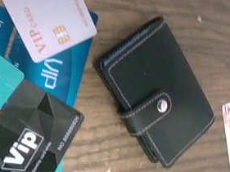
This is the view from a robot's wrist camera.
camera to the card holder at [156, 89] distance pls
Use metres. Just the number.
0.253
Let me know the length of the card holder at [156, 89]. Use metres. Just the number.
0.108
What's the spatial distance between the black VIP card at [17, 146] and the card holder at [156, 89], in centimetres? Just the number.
11.0
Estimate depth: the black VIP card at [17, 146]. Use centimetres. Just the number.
21.3
